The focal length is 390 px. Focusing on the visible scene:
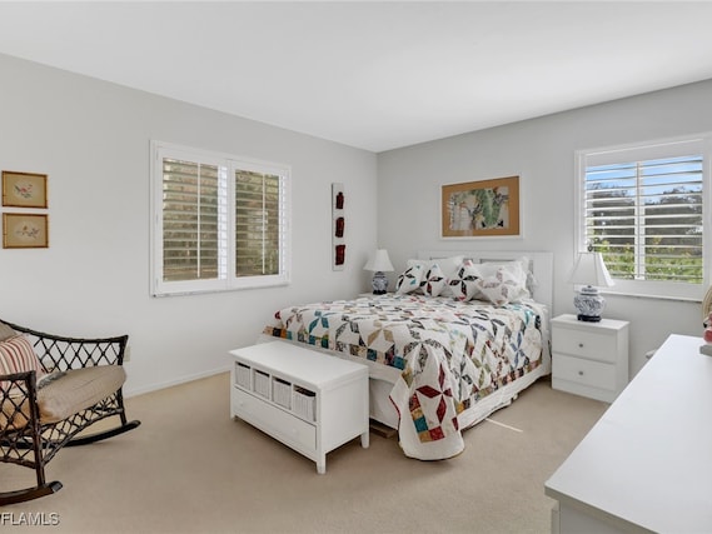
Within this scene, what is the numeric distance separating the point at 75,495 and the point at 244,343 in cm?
207

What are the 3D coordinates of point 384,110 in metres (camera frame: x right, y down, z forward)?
(0.28, -1.48, 3.65)

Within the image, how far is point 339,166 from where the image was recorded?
484 cm

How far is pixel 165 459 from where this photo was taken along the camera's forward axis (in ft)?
7.55

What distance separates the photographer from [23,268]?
2.80 metres

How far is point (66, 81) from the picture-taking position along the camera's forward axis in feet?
9.67

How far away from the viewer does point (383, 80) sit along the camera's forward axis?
299cm

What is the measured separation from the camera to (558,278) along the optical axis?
3.65 metres

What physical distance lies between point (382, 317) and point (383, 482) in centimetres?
110

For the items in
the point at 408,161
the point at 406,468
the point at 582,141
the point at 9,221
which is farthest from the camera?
the point at 408,161

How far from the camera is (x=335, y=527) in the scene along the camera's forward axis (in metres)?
1.72

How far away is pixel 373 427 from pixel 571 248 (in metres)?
2.48

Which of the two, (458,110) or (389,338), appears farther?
(458,110)

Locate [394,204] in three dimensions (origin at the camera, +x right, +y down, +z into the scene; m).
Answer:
(0.52, -0.83, 5.11)

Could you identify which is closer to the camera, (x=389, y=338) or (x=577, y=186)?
(x=389, y=338)

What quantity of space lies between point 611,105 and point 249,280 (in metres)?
3.73

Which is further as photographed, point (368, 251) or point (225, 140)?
point (368, 251)

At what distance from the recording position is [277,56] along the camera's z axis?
8.70ft

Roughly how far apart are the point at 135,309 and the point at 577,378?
12.1 feet

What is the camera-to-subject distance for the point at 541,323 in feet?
11.2

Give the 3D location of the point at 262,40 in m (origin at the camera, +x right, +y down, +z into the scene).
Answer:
(-0.58, -1.42, 2.45)

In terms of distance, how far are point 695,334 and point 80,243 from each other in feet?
15.8

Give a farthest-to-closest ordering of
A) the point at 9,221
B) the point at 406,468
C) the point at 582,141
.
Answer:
the point at 582,141 > the point at 9,221 > the point at 406,468
